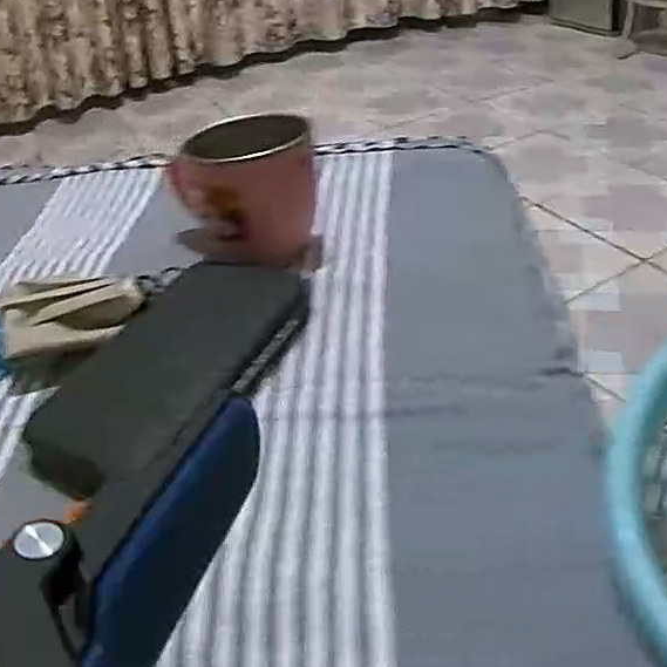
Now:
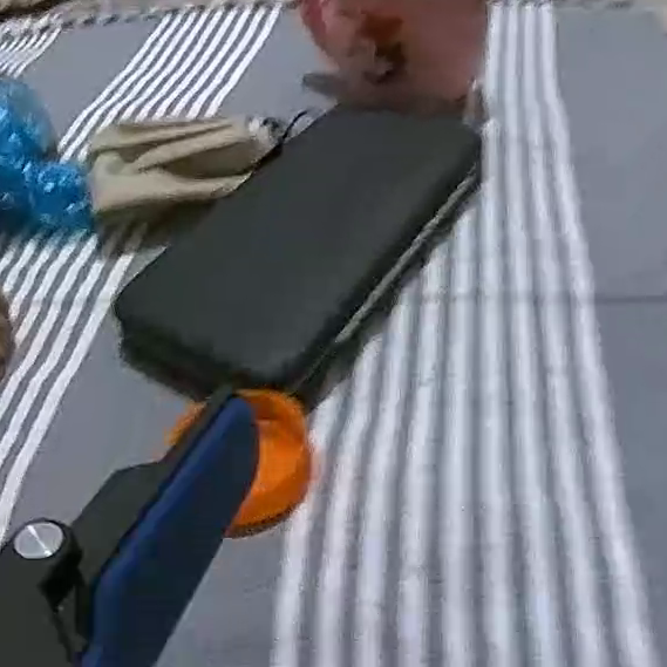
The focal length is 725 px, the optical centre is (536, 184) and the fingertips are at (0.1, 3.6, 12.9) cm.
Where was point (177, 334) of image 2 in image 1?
[70, 452]
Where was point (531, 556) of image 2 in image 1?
[311, 611]
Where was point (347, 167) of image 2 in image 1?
[198, 315]
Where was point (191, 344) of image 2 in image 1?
[80, 459]
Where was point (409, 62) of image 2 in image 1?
[249, 224]
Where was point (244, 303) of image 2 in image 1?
[115, 428]
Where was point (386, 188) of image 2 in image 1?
[226, 332]
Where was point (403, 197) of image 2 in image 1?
[238, 340]
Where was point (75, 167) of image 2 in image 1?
out of view
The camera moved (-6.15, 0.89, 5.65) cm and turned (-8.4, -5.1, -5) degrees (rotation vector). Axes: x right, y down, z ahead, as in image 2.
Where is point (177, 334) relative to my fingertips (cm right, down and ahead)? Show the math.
Same point in image 1: (70, 452)
Lens distortion: too large to triangulate
Estimated depth ≈ 19.8 cm
Right of the camera ≈ -10.9 cm
Down from the camera ≈ 4.6 cm
Offset = (right, down, depth) - fingertips = (-10.9, 4.6, 19.8) - (0.1, 3.6, 12.9) = (-11.0, 1.0, 6.9) cm
If I closed now, would that point be between the fingertips? no
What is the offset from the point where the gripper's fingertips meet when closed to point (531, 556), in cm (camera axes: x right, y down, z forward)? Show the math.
Same point in image 1: (311, 611)
Lens distortion: too large to triangulate
Estimated depth ≈ 15.9 cm
Right of the camera ≈ -0.1 cm
Down from the camera ≈ 9.0 cm
Offset = (right, down, depth) - fingertips = (-0.1, 9.0, 15.9) - (0.1, 3.6, 12.9) = (-0.2, 5.4, 3.0) cm
If I closed now, would that point be between the fingertips? no
